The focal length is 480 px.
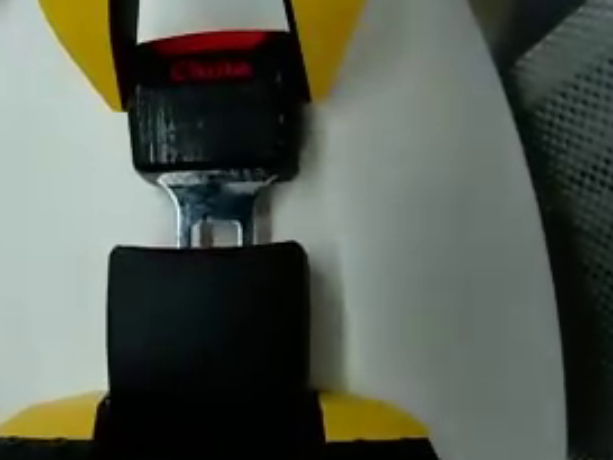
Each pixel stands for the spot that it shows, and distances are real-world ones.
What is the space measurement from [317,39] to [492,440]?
130mm

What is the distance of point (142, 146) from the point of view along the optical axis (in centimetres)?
13.1

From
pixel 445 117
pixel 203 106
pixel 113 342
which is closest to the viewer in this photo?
pixel 113 342

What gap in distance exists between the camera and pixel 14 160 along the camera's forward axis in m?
0.145

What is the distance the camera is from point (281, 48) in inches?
5.13

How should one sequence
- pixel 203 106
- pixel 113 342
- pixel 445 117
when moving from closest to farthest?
pixel 113 342, pixel 203 106, pixel 445 117

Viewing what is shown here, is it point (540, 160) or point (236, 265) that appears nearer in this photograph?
point (236, 265)

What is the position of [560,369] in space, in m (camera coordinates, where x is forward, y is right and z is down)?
(0.135, 0.084, 0.047)

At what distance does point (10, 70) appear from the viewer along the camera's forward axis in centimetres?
15.3

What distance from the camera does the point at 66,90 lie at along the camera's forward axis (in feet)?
0.495

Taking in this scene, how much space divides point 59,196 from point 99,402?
0.259 ft

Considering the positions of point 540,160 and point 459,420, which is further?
point 540,160

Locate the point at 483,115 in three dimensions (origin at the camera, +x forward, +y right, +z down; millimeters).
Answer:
(151, 62, -36)

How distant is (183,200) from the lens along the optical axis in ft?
0.447

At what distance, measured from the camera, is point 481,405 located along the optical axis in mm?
133

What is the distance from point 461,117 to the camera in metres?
0.151

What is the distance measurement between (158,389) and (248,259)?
0.125 feet

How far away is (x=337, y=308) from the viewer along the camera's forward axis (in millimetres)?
138

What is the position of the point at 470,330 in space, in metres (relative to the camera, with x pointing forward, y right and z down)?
(0.137, 0.051, 0.031)

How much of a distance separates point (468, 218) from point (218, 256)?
79 millimetres

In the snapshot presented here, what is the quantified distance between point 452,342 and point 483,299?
0.63 inches

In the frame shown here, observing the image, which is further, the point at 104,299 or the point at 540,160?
the point at 540,160

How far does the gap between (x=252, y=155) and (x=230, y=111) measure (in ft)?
0.047
